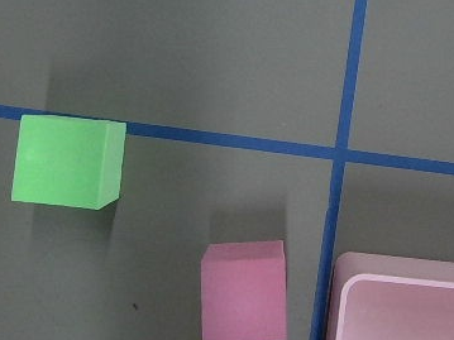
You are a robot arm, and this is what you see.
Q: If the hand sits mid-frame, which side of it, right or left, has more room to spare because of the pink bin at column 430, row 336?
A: left
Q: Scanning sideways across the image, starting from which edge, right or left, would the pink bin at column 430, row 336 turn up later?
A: left
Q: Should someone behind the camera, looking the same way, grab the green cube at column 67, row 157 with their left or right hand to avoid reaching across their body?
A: left
